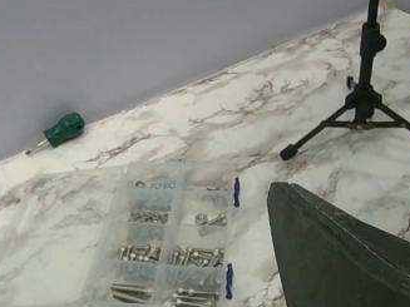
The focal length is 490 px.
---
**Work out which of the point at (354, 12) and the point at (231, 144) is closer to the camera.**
The point at (231, 144)

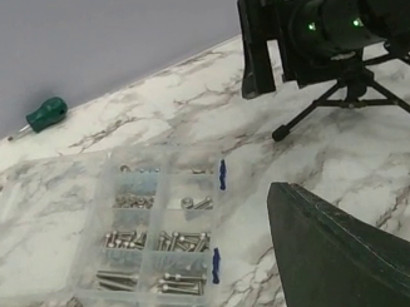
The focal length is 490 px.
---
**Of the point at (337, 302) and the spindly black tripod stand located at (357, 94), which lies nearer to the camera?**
The point at (337, 302)

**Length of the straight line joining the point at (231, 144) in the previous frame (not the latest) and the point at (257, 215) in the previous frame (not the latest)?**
5.1 in

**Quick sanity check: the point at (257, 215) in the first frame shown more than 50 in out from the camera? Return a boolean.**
False

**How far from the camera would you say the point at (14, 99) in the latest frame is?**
26.4 in

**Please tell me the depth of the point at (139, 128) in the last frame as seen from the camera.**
26.6 in

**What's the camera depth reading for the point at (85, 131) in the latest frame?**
26.9 in

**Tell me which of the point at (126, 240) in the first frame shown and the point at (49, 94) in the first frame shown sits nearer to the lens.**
The point at (126, 240) in the first frame shown

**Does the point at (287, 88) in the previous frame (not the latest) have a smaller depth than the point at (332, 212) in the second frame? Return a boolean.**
False

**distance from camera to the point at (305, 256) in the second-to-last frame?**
4.7 in

